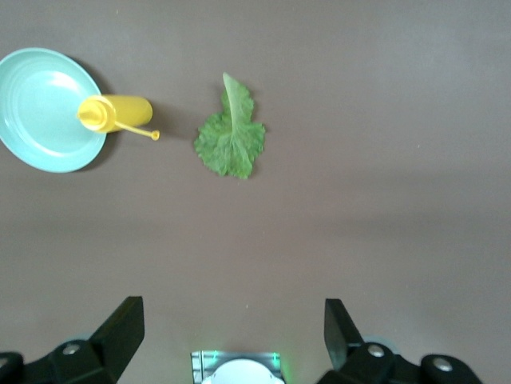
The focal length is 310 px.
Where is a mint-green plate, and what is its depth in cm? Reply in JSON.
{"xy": [45, 87], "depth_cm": 51.6}
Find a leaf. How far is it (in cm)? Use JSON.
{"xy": [229, 143], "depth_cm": 52.8}
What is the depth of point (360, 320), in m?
0.641
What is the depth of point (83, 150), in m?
0.542
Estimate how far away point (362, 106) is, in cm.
51.6
